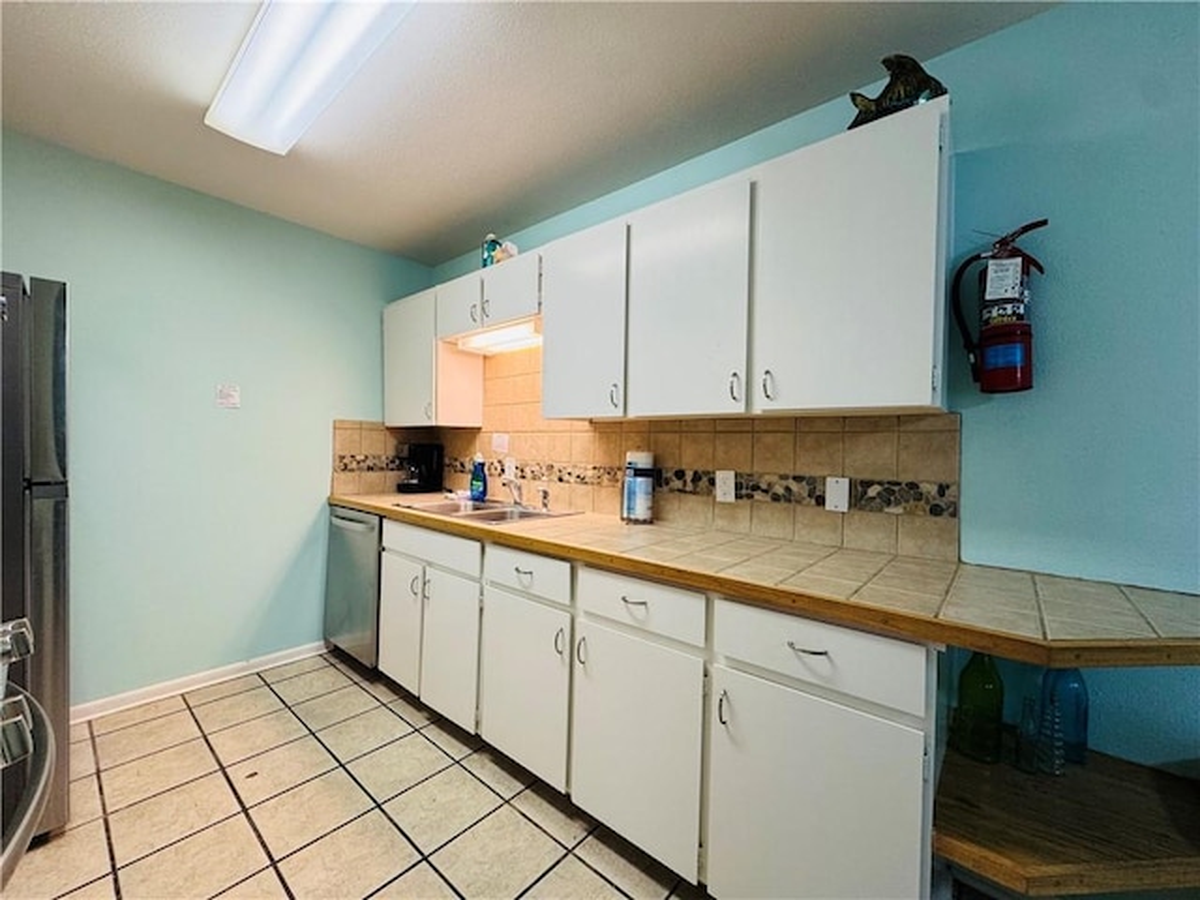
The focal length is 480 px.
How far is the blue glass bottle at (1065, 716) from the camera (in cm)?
116.7
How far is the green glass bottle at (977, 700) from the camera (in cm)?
125.1
